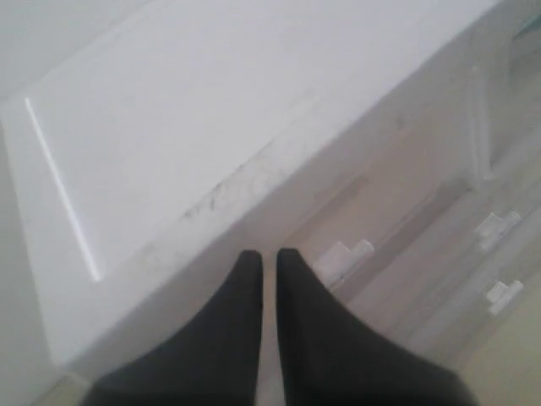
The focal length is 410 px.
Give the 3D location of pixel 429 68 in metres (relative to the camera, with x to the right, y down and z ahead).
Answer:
(0.054, -0.039, 0.141)

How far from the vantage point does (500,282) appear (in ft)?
0.87

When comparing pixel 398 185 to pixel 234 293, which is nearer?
pixel 234 293

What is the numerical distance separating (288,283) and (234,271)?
0.01 meters

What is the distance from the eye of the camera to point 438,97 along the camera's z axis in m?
0.15

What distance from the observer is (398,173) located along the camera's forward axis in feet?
0.57

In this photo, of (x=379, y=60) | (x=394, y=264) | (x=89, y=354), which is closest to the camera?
(x=89, y=354)

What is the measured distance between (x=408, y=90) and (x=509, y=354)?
0.751 feet

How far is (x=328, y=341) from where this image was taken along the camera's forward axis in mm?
71

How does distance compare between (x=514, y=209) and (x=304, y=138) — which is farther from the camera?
(x=514, y=209)

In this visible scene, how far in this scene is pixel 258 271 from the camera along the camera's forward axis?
10.1 centimetres

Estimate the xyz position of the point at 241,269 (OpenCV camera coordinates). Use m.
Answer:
(-0.007, 0.021, 0.102)

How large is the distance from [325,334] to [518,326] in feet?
0.91

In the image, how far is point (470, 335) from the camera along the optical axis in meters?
0.28

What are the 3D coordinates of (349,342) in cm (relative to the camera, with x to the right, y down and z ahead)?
(1.4, 2.7, 7.1)

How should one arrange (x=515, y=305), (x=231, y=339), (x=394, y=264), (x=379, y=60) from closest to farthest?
1. (x=231, y=339)
2. (x=379, y=60)
3. (x=394, y=264)
4. (x=515, y=305)

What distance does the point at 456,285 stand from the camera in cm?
24.1

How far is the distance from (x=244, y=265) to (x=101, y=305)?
46mm

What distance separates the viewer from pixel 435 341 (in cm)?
26.5

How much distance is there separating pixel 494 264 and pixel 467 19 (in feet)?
0.54

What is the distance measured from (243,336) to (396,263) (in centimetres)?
14.7

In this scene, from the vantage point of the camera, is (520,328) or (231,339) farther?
(520,328)

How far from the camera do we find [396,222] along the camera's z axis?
19.0 centimetres
